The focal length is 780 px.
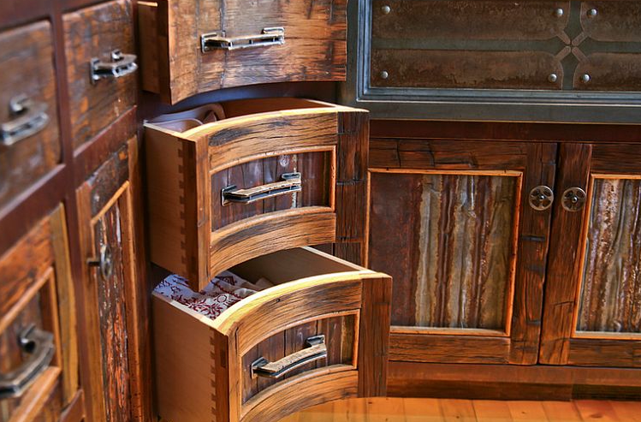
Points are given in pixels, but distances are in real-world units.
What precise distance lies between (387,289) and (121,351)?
1.50ft

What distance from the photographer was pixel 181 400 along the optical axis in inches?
49.3

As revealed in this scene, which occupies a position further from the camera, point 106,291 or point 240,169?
point 240,169

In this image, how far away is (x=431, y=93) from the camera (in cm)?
151

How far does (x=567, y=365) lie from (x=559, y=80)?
2.00ft

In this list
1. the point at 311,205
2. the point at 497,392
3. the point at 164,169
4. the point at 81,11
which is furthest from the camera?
the point at 497,392

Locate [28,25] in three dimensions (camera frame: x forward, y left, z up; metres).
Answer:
(0.74, 0.28, 0.18)

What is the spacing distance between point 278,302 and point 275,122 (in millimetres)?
288

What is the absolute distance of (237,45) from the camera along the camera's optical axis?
122cm

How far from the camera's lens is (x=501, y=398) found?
181 cm

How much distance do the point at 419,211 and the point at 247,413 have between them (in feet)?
1.89

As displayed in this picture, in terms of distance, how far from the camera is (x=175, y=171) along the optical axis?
114 centimetres

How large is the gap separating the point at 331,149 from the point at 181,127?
26 cm

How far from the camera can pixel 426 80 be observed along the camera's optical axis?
4.97 ft

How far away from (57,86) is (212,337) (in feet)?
1.53

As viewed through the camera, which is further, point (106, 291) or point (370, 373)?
point (370, 373)

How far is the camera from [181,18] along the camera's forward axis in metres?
1.11

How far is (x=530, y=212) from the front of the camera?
1565 mm

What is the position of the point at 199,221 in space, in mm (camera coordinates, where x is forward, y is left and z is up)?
(1134, 176, -15)

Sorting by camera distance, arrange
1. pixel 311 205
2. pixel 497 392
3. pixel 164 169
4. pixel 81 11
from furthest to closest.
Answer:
pixel 497 392 → pixel 311 205 → pixel 164 169 → pixel 81 11

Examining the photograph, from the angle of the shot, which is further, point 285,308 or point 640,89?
point 640,89

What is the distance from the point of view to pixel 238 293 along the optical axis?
1395 millimetres

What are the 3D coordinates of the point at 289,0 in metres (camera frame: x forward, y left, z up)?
(1.31, 0.05, 0.35)
